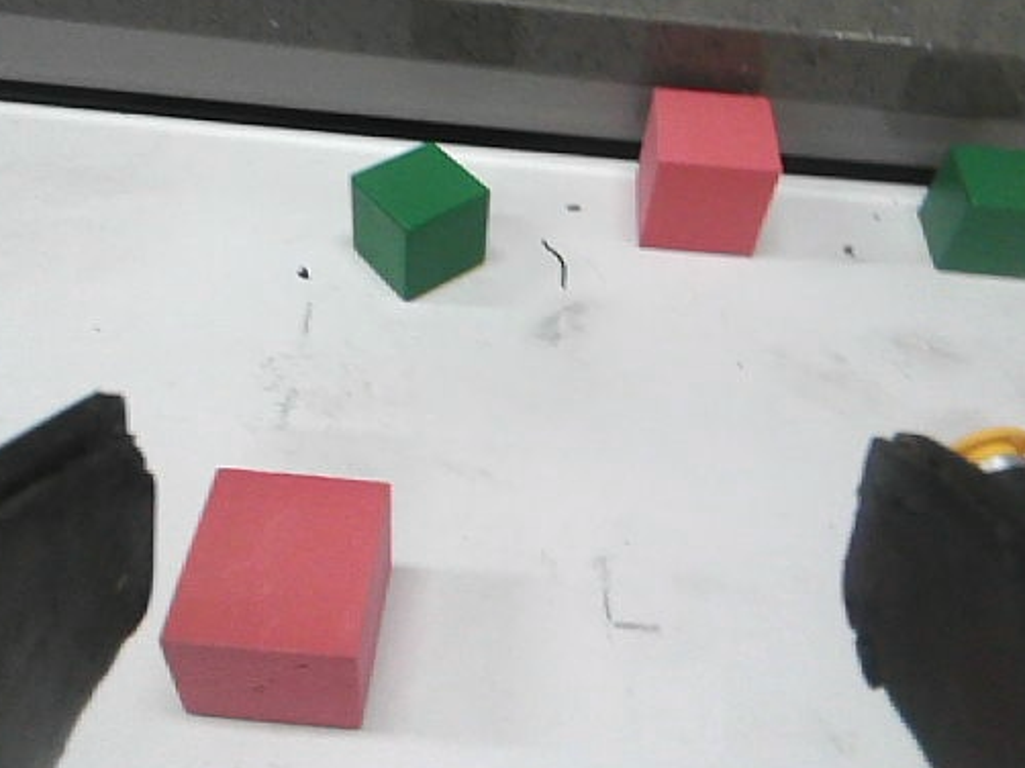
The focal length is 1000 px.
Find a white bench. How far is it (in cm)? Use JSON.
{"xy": [729, 425], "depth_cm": 44.2}
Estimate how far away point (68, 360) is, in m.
0.44
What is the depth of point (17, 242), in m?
0.49
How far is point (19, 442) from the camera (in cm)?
8.3
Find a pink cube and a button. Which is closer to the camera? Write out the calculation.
Pink cube: pixel (282, 591), depth ≈ 31.0 cm
Button: pixel (997, 446), depth ≈ 40.6 cm
Comparison: 31.0 < 40.6
Closer to the camera: pink cube
